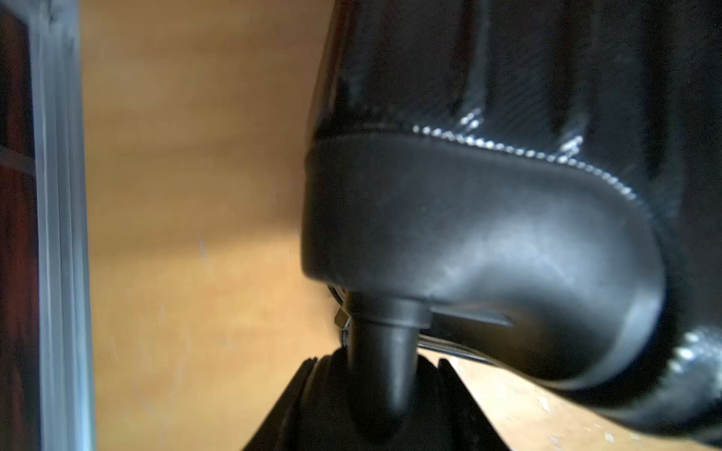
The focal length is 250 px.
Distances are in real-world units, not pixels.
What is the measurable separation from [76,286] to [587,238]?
364 millimetres

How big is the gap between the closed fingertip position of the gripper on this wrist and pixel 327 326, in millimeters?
155

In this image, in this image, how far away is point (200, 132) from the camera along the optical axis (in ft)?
0.85

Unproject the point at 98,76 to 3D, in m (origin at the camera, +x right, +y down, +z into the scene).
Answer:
(-0.271, -0.142, 0.257)

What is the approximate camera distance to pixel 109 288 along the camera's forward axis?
8.96 inches

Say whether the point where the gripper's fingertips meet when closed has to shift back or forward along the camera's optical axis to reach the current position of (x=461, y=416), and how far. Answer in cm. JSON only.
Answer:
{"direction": "back", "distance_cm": 3.1}

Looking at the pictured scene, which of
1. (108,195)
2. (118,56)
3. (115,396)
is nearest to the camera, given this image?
(115,396)

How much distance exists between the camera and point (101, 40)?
0.864 ft

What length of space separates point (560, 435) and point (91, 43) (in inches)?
23.87

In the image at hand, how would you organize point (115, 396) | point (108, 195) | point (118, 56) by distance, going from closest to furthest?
point (115, 396)
point (108, 195)
point (118, 56)

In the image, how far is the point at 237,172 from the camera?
0.26 m

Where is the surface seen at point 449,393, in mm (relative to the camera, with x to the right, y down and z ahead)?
(24, 44, 71)

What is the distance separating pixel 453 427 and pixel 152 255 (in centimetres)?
27.9

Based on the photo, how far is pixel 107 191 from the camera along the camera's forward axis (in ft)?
0.79

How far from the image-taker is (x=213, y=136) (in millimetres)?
259

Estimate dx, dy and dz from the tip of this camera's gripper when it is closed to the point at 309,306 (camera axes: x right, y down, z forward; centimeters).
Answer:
(-5.2, 2.3, 14.7)

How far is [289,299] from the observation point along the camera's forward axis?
24.1cm

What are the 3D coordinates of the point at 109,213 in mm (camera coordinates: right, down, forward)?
(-240, -10, 237)

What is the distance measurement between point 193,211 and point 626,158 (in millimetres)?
292

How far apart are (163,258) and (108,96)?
0.17 meters

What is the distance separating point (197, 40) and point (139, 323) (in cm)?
27.6

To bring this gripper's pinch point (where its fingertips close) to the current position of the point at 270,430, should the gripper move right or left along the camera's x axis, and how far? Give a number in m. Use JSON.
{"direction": "left", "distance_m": 0.022}

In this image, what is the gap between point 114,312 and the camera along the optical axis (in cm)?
22.5

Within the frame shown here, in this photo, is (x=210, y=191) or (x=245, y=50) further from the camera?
(x=245, y=50)

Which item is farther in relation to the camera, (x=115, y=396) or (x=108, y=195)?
(x=108, y=195)

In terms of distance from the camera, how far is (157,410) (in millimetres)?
217

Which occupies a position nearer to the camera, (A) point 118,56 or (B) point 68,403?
(B) point 68,403
